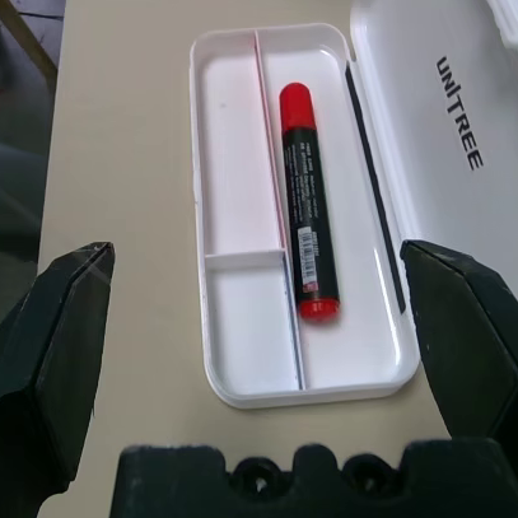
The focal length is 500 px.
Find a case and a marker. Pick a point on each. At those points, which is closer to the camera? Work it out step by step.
Case: at (452, 143), depth ≈ 19.7 cm
Marker: at (311, 238), depth ≈ 21.9 cm
Depths: 19.7 < 21.9
Closer to the camera: case
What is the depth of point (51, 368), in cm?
8.0
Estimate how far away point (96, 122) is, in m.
0.273
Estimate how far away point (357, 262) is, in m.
0.226
